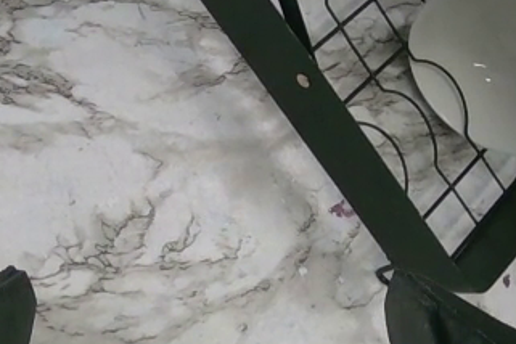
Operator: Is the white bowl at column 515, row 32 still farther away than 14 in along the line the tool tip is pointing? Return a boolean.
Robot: false
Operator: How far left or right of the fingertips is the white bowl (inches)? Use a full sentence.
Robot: Laterally, the white bowl lies away from the gripper tips by 6 in to the right.
